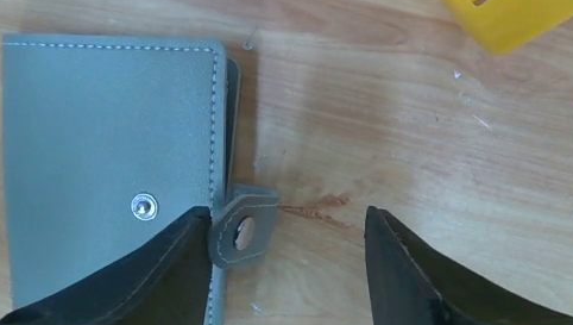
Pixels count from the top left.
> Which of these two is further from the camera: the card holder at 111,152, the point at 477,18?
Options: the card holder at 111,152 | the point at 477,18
the card holder at 111,152
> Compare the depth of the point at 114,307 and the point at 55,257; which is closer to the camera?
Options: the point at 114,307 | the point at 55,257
the point at 114,307
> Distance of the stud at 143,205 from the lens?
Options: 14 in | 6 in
6 in
